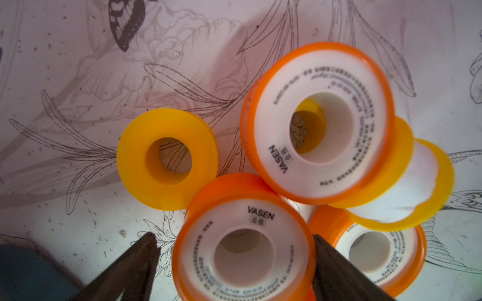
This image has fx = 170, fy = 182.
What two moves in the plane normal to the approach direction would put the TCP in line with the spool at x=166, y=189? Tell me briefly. 4.0 cm left and 2.1 cm up should do it.
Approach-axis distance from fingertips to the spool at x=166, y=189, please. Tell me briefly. Looks like 1.8 cm.
